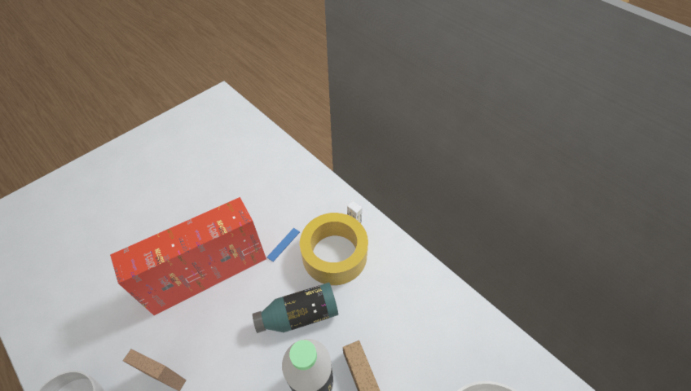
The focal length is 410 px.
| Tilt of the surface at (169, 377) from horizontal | 90° |
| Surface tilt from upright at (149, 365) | 90° |
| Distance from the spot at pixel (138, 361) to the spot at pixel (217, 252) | 7 inches |
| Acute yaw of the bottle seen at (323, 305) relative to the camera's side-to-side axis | 18° |
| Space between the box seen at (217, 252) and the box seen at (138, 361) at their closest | 3 inches |
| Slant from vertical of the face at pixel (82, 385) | 90° |
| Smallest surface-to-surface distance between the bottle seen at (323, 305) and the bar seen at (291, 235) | 3 inches |
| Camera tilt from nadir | 36° |
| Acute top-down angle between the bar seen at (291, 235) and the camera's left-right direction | 55° |
